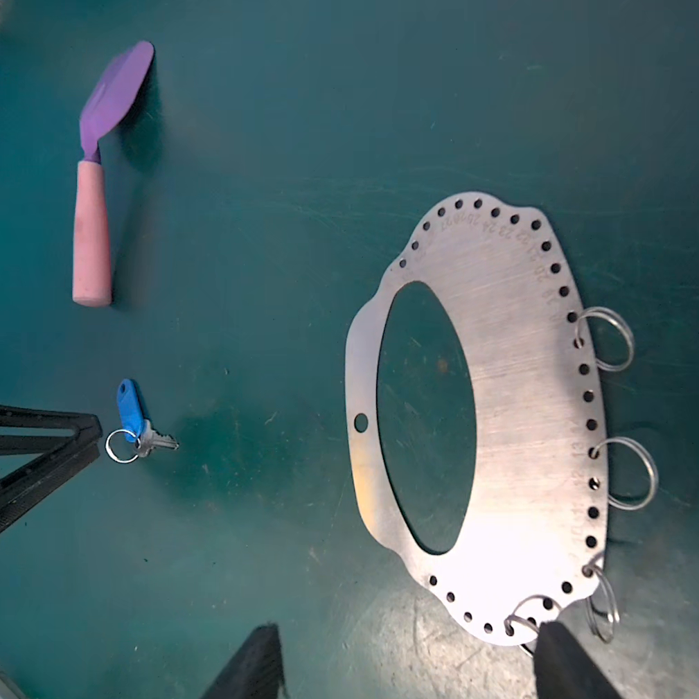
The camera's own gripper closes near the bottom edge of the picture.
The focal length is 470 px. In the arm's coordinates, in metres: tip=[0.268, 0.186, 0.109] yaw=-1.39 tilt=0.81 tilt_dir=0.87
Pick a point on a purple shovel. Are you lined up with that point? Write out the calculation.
Purple shovel: at (109, 104)
Spot straight below the gripper: (538, 552)
Offset right in the image ≈ -0.319 m
Offset up in the image ≈ 0.282 m
Image right, in the arm's axes = (cos(yaw), sin(yaw)) = (cos(-1.39), sin(-1.39)) = (0.180, -0.984)
Image up, in the arm's axes = (-sin(yaw), cos(yaw)) = (0.984, 0.180)
Move = offset right · image right + offset up · image up = -0.319 · (0.180, -0.984) + 0.282 · (0.984, 0.180) = (0.220, 0.365) m
Target = tip + move = (0.268, 0.186) + (0.220, 0.365) = (0.488, 0.551) m
Distance to move = √(0.220² + 0.365²) = 0.426 m
Lined up (within 0.02 m)? 0.426 ≥ 0.02, so no
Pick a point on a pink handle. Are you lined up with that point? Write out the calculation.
Pink handle: at (90, 202)
Spot straight below the gripper: (538, 552)
Offset right in the image ≈ -0.326 m
Offset up in the image ≈ 0.208 m
Image right, in the arm's axes = (cos(yaw), sin(yaw)) = (cos(-1.39), sin(-1.39)) = (0.180, -0.984)
Image up, in the arm's axes = (-sin(yaw), cos(yaw)) = (0.984, 0.180)
Move = offset right · image right + offset up · image up = -0.326 · (0.180, -0.984) + 0.208 · (0.984, 0.180) = (0.146, 0.358) m
Target = tip + move = (0.268, 0.186) + (0.146, 0.358) = (0.414, 0.544) m
Distance to move = √(0.146² + 0.358²) = 0.387 m
Lined up (within 0.02 m)? 0.387 ≥ 0.02, so no
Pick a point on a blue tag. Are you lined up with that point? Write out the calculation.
Blue tag: at (127, 393)
Spot straight below the gripper: (538, 552)
Offset right in the image ≈ -0.300 m
Offset up in the image ≈ 0.072 m
Image right, in the arm's axes = (cos(yaw), sin(yaw)) = (cos(-1.39), sin(-1.39)) = (0.180, -0.984)
Image up, in the arm's axes = (-sin(yaw), cos(yaw)) = (0.984, 0.180)
Move = offset right · image right + offset up · image up = -0.300 · (0.180, -0.984) + 0.072 · (0.984, 0.180) = (0.017, 0.308) m
Target = tip + move = (0.268, 0.186) + (0.017, 0.308) = (0.285, 0.494) m
Distance to move = √(0.017² + 0.308²) = 0.308 m
Lined up (within 0.02 m)? 0.308 ≥ 0.02, so no
